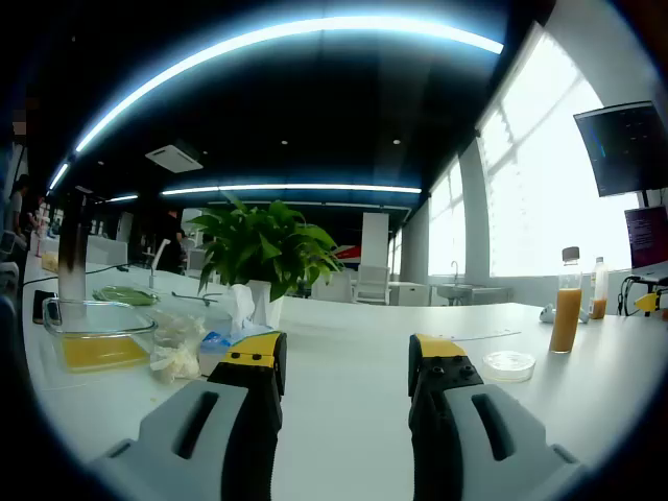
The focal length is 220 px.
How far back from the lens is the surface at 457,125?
Approx. 2.310 meters.
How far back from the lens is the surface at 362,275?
Approx. 2.944 meters.
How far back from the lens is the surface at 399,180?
Approx. 3.937 meters.
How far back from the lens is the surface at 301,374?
Approx. 0.289 meters.
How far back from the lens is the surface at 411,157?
Approx. 3.182 meters.
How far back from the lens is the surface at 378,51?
Approx. 1.456 meters.
